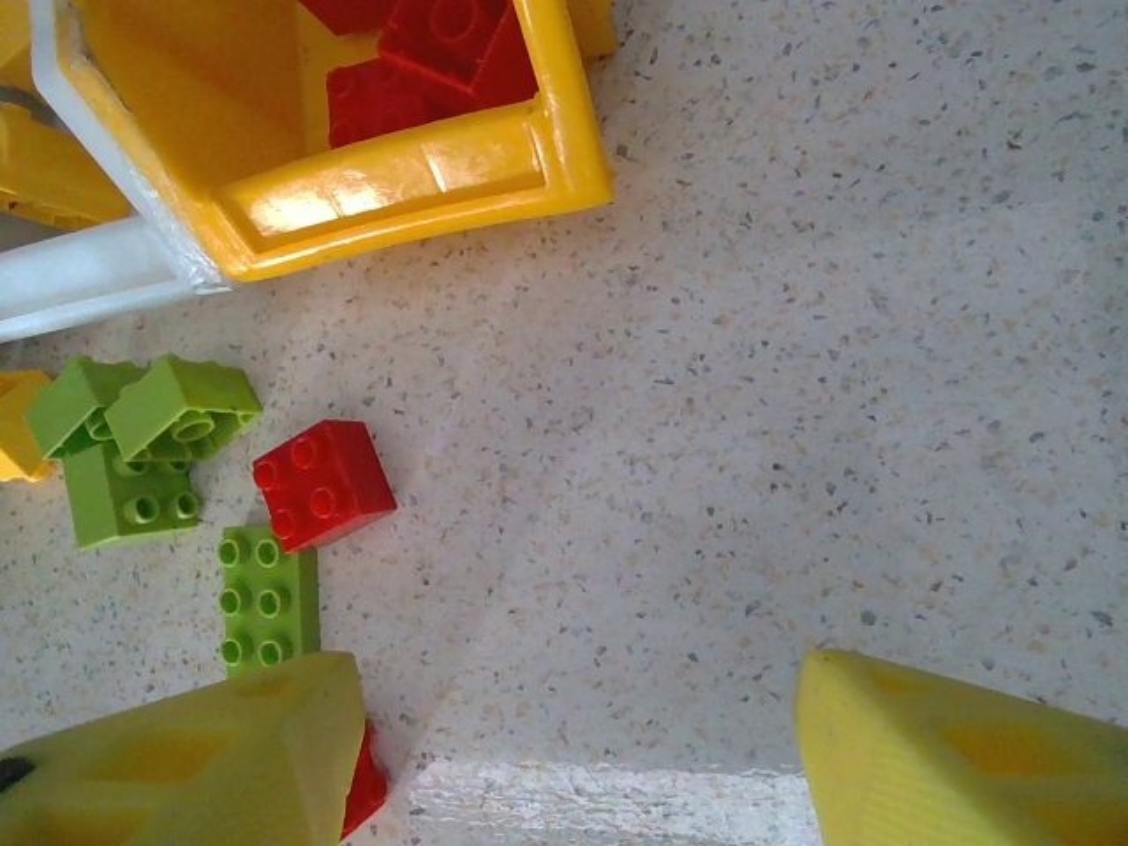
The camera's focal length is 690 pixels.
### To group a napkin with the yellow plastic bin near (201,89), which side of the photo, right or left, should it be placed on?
Left.

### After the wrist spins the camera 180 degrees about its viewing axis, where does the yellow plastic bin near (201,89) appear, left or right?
Right.

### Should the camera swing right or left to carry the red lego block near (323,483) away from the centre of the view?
Right.

